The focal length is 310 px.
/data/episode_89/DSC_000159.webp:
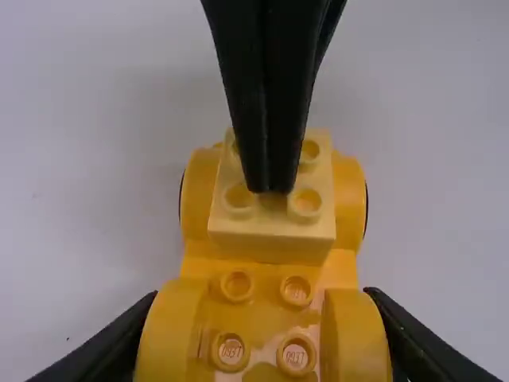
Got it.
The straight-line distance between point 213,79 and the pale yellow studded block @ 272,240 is 0.13 m.
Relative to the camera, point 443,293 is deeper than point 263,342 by 0.03 m.
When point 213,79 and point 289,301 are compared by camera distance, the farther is point 213,79.
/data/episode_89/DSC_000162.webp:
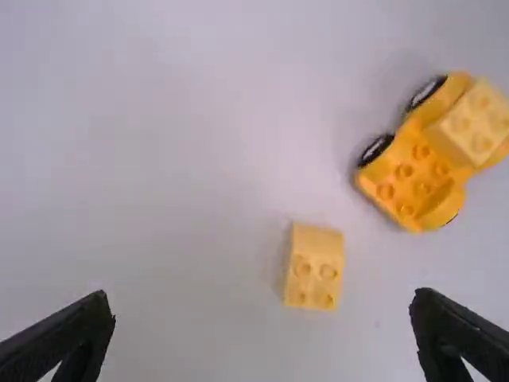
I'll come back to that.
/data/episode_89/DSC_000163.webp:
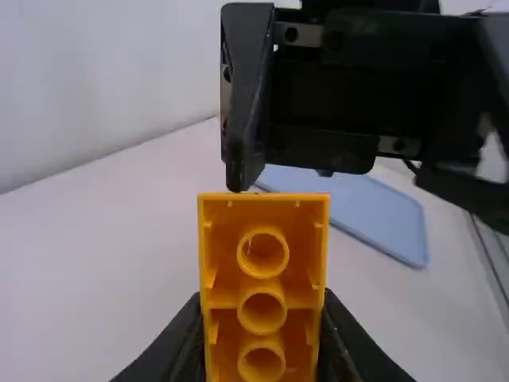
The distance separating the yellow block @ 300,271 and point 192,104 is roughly 0.67 m.
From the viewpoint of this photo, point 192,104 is 0.69 m away.
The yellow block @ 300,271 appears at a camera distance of 0.09 m.
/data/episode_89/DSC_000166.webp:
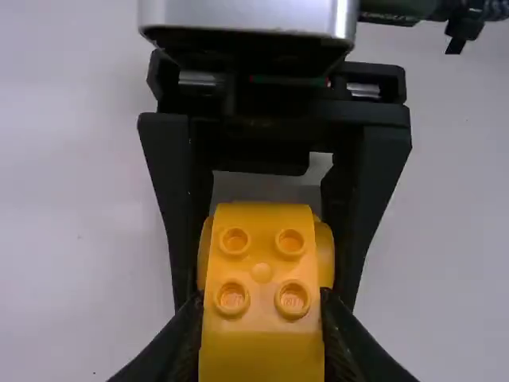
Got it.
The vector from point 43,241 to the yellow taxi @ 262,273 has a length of 0.13 m.
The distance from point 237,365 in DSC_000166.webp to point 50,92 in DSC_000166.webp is 0.24 m.
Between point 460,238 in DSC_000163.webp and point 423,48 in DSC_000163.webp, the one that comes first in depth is point 423,48 in DSC_000163.webp.
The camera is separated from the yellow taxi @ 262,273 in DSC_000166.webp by 0.09 m.
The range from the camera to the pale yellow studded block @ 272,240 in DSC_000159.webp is 0.08 m.
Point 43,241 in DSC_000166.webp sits 0.16 m from the camera.
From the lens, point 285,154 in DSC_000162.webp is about 0.20 m away.
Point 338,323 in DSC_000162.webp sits 0.20 m from the camera.
